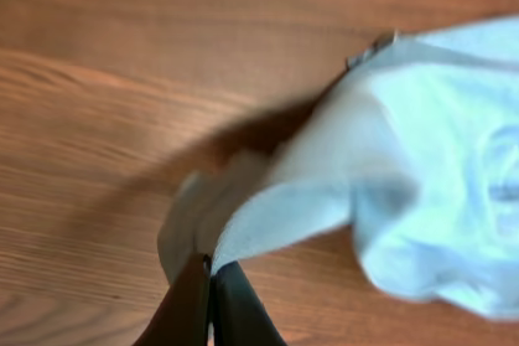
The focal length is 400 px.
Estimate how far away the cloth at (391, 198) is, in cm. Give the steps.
Actual size ≈ 19.9 cm
Endpoints: (383, 289), (408, 36)
Apparent size = √((408 − 383)² + (289 − 36)²) = 254 px
Depth = focal length × actual size / apparent size = 400 × 19.9 / 254 = 31.3 cm
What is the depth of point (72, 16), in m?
0.285
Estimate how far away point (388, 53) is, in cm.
31.6
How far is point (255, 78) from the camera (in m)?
0.304
